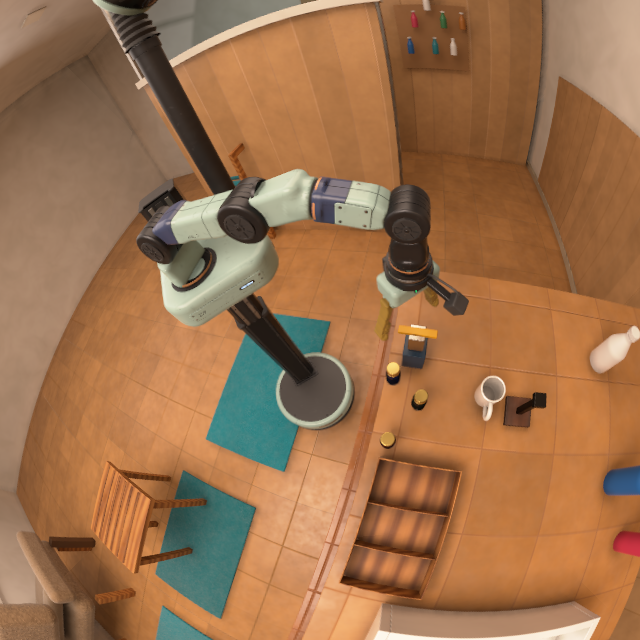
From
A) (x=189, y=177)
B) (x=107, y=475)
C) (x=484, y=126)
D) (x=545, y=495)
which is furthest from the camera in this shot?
(x=189, y=177)

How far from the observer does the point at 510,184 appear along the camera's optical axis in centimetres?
213.5

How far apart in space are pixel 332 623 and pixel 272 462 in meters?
1.147

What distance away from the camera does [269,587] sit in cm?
106.6

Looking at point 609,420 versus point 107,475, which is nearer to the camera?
point 609,420

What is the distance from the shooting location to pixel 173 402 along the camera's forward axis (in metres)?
1.837

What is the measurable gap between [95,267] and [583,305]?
5.090m

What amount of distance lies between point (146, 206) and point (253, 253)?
0.936 ft

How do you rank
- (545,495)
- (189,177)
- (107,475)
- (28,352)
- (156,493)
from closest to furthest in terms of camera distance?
1. (545,495)
2. (107,475)
3. (156,493)
4. (28,352)
5. (189,177)

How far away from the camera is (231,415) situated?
1662mm

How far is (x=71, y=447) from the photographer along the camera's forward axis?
1.848m

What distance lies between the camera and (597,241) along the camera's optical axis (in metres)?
1.108

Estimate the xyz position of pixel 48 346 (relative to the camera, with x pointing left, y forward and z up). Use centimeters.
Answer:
(387.1, 259.3, -37.8)

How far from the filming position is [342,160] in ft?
5.427

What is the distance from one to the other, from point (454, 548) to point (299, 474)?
1.153 meters

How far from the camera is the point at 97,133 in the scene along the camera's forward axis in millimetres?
2581

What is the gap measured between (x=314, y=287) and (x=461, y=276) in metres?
1.389

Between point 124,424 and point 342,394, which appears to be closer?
point 342,394

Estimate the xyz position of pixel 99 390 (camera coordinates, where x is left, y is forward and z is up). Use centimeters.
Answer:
(220.4, 209.9, -70.5)

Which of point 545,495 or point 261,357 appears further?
point 261,357

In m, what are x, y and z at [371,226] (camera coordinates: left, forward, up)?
(-0.057, 0.292, 0.103)

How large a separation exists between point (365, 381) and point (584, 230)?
1.931 m

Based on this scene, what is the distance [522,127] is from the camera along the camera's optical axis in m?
1.869
